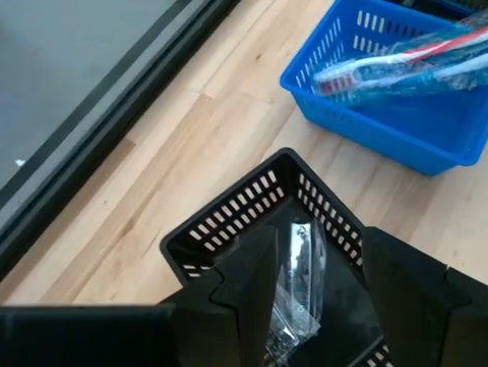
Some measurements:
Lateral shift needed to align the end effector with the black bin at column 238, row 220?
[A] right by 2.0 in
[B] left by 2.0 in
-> [B]
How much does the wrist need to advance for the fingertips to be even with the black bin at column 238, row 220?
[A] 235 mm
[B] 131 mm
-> [B]
